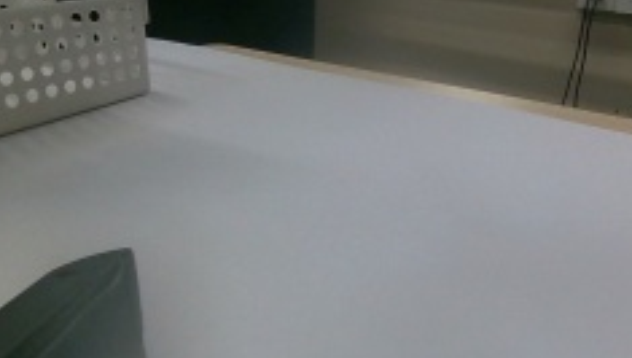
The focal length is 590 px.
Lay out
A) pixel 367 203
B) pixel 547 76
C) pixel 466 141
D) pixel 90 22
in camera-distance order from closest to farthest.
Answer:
pixel 367 203 → pixel 466 141 → pixel 90 22 → pixel 547 76

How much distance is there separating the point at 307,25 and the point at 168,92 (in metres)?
1.039

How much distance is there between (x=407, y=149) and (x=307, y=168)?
0.072 metres

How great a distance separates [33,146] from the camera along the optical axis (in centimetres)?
42.2

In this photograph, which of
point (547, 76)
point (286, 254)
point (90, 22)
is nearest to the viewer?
point (286, 254)

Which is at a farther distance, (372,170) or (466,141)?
(466,141)

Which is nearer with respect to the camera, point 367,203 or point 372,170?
point 367,203

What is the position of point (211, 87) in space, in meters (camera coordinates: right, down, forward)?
(-0.092, -0.080, 0.540)

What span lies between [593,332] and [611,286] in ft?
0.119

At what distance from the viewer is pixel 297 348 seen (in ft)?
0.738

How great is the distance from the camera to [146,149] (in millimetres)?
411

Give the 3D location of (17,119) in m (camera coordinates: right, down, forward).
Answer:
(-0.213, -0.041, 0.443)

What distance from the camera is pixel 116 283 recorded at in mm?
84

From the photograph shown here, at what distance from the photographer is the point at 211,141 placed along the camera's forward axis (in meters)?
0.422

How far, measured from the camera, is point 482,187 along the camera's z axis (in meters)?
0.345

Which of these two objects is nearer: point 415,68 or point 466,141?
point 466,141

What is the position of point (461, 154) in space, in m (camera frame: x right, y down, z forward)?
(0.098, -0.016, 0.389)

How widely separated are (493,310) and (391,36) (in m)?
1.539

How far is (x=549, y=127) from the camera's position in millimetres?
425

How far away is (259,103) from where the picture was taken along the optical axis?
0.496 meters

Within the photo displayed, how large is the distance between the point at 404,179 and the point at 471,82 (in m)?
1.313

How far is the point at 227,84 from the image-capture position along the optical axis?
544 mm

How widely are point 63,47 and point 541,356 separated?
400 millimetres
